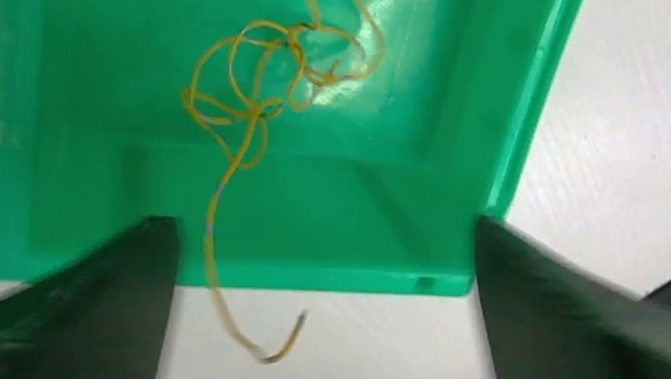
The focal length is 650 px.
What is the distance between the camera and pixel [46, 126] (centimetres)? Reply in plain English.

Along the camera's viewing axis, pixel [46, 126] is 15.6 centimetres out.

What is the distance between the camera and pixel [630, 283] (centimetres)? Reply in plain English.

In this image, the depth of pixel [630, 283] is roughly 34.3 centimetres.

Give me the depth of pixel [416, 31]. I need it in centimetres. Reply in plain English.

The depth at pixel [416, 31] is 24.4 centimetres.

Which has the larger distance to the camera, pixel [311, 373] or pixel [628, 9]? Reply in plain English.

Of pixel [311, 373] and pixel [628, 9], the one with the larger depth is pixel [311, 373].

Any idea how far pixel [242, 279] is from pixel [630, 283] (centimetres)? Reply in plain English.

A string stretched from pixel [242, 279] to pixel [630, 283] would measure 24.3 centimetres.

